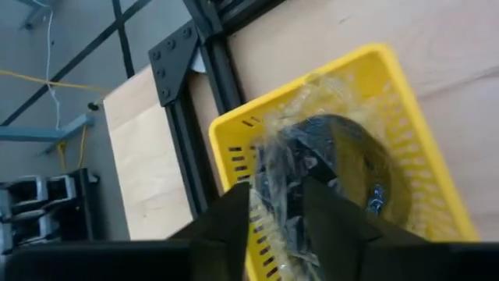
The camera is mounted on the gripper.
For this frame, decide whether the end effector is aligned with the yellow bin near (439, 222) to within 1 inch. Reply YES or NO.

NO

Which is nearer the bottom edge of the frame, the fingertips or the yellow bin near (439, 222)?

the yellow bin near (439, 222)

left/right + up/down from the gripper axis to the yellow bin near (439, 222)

right by 0.084 m and down by 0.025 m

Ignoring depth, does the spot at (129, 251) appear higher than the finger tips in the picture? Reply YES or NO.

NO

